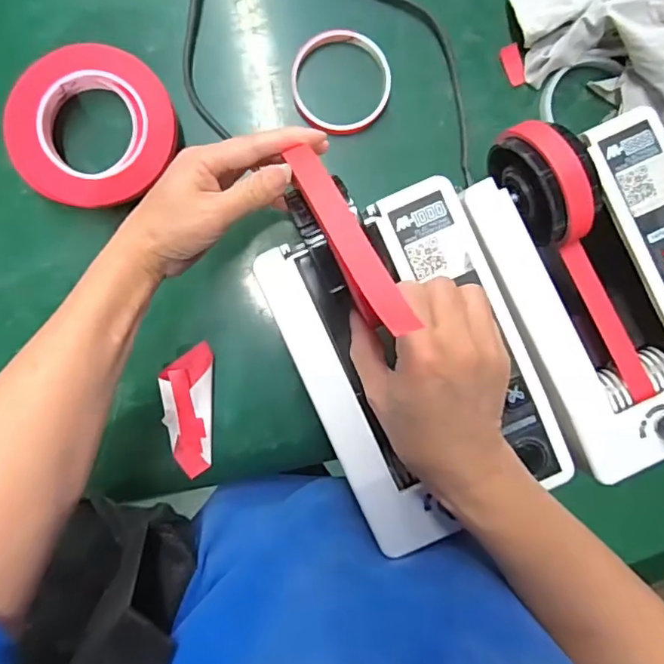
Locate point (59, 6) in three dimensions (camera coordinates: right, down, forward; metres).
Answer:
(-0.231, -0.277, 0.433)

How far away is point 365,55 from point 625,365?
0.31 metres

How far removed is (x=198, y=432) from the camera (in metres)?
0.47

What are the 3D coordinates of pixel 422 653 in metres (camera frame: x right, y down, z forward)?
(0.038, 0.132, 0.249)

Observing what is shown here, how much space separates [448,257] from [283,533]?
0.23 meters

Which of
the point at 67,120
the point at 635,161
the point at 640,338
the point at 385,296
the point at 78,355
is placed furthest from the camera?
the point at 67,120

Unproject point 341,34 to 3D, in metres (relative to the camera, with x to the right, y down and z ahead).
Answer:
(0.008, -0.254, 0.438)

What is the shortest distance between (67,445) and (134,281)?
90 mm

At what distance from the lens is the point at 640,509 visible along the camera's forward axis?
1.35 metres

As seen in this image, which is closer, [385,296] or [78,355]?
[385,296]

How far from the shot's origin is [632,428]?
35.6 centimetres

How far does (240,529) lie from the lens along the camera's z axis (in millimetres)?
451

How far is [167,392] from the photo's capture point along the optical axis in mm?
468

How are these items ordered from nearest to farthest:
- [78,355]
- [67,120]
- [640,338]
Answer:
1. [78,355]
2. [640,338]
3. [67,120]

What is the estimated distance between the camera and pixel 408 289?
294mm

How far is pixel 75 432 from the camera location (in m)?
0.28

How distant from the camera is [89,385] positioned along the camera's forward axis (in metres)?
0.29

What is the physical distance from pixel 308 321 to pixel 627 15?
0.36 metres

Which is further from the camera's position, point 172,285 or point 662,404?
point 172,285

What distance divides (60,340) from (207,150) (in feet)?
0.42

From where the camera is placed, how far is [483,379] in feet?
0.95

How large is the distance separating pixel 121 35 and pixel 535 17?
1.146 ft

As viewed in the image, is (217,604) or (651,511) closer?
(217,604)
